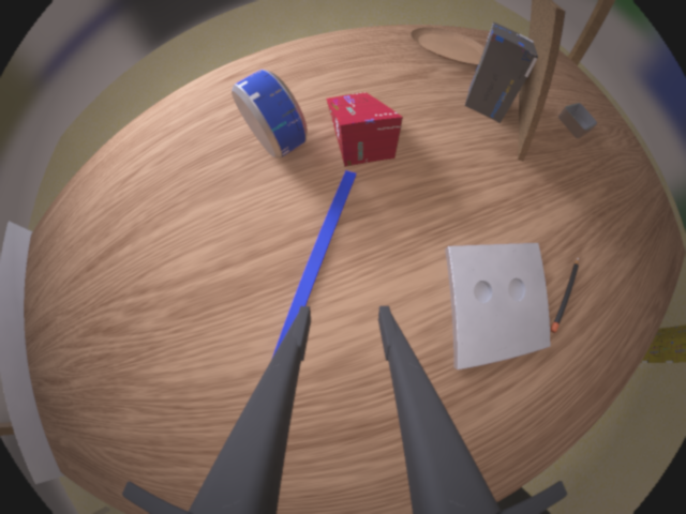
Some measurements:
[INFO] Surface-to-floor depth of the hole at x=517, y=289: 0.4 centimeters
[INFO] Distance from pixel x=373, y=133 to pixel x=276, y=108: 7.9 centimeters
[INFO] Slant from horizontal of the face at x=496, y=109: 90°
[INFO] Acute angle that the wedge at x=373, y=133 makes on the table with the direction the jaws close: 79°
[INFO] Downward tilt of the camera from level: 75°
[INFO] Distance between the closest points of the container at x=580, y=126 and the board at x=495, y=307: 25.7 centimeters
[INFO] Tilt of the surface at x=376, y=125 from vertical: 1°
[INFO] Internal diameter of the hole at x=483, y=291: 1.8 centimeters
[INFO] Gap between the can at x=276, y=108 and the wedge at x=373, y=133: 2.5 centimeters
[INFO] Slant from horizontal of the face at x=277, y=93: 36°
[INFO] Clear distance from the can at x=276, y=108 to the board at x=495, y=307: 15.1 centimeters
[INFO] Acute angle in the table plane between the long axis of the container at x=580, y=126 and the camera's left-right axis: 28°
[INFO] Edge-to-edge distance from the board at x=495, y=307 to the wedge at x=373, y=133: 9.8 centimeters
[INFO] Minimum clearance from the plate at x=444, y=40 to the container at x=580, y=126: 14.1 centimeters
